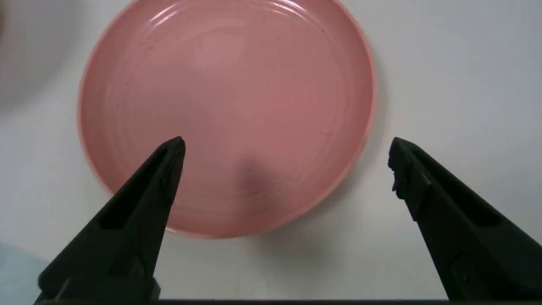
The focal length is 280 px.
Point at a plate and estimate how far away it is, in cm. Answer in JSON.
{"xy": [226, 114], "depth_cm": 17.7}
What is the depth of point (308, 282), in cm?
14.1
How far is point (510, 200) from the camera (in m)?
0.144
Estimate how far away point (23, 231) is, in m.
0.162
